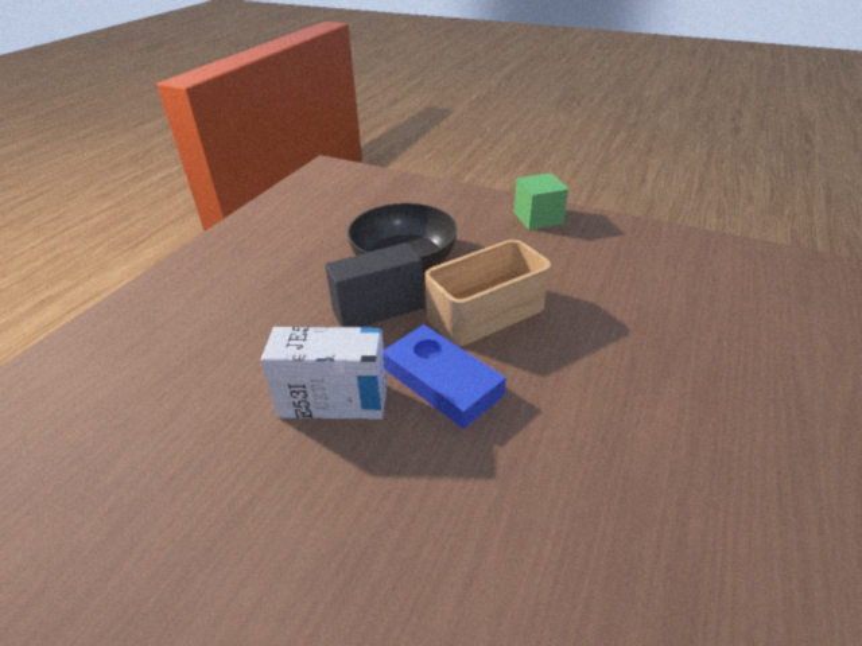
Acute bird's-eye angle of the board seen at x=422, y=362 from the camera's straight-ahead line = 44 degrees
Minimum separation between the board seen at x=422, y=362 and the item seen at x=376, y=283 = 0.036 metres
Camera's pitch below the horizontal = 40 degrees
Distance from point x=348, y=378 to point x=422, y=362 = 0.059 metres
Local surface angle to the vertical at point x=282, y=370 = 0 degrees
